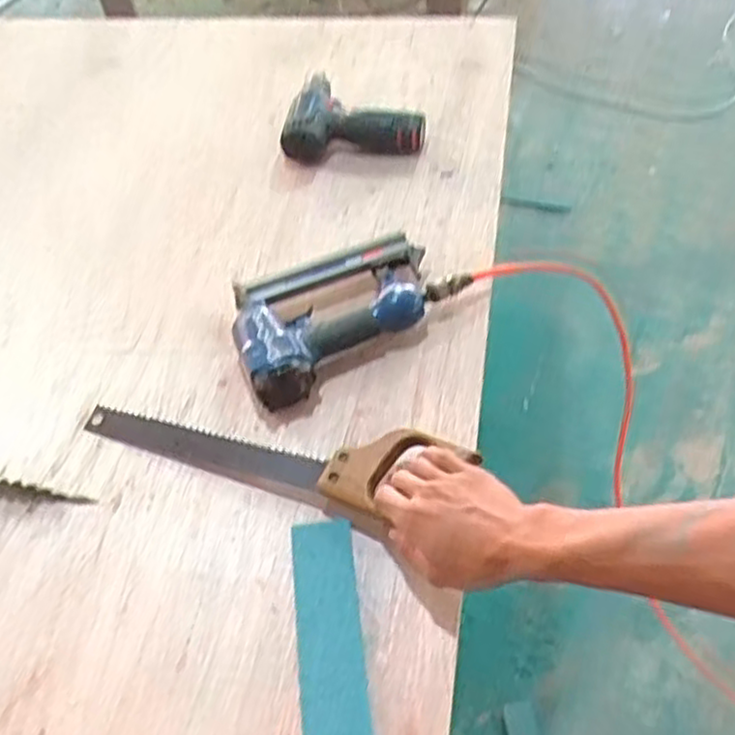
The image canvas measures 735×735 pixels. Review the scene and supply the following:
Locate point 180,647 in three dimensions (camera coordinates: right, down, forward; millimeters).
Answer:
(-149, 223, 590)

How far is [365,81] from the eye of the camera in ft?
3.62

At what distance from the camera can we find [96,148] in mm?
1047

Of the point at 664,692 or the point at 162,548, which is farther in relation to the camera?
the point at 664,692

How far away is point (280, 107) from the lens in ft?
3.62

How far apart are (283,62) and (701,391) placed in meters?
1.11

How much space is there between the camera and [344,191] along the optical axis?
0.94 m

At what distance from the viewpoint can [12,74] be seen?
117.0cm

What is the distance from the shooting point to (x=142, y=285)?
2.784 ft

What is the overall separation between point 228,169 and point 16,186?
0.29 meters

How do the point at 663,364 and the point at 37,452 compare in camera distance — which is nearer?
the point at 37,452

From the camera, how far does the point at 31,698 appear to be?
1.872 feet

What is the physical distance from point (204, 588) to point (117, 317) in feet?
1.11

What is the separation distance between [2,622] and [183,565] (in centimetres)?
15.1

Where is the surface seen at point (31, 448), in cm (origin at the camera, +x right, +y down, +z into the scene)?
(-32.6, 7.8, 71.8)

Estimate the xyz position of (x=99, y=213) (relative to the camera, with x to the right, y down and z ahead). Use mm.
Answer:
(-345, -198, 952)

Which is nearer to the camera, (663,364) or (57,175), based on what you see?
(57,175)

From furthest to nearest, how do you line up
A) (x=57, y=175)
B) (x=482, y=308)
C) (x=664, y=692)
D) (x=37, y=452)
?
(x=664, y=692) → (x=57, y=175) → (x=482, y=308) → (x=37, y=452)

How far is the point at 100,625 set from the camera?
0.60 meters

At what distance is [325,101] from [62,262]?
16.12 inches

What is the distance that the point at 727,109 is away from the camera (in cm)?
221.2

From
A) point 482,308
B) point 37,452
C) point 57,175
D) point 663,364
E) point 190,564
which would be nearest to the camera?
point 190,564

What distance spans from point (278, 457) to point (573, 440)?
44.79 inches
